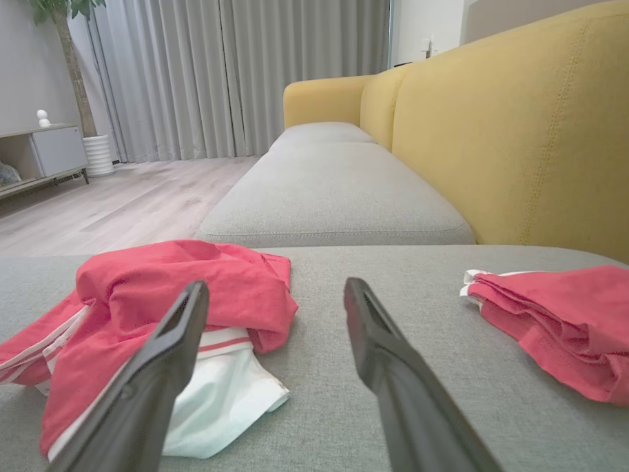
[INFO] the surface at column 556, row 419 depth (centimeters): 21.7
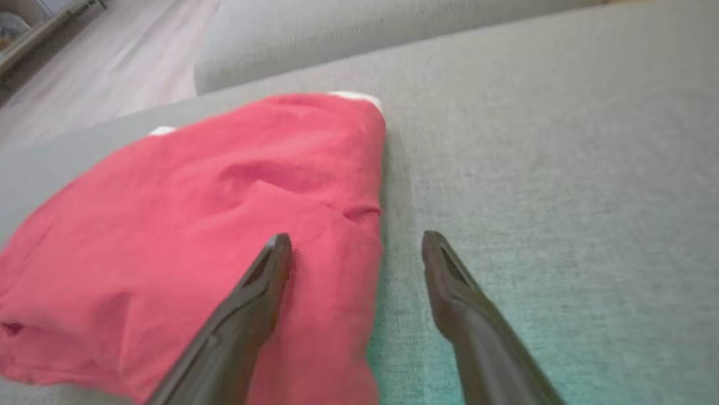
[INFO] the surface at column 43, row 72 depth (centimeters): 179.5
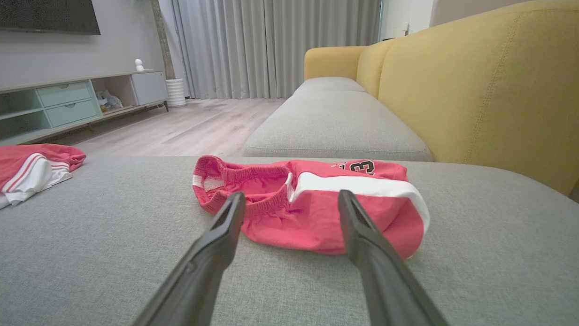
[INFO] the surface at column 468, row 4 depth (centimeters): 113.8
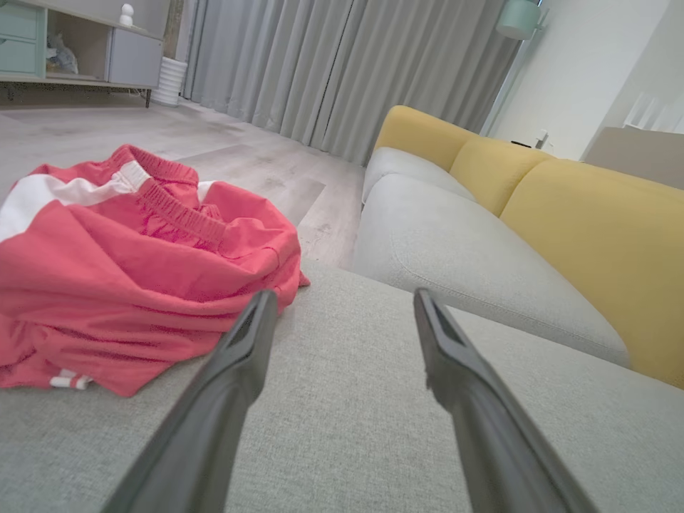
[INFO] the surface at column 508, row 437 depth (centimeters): 6.0
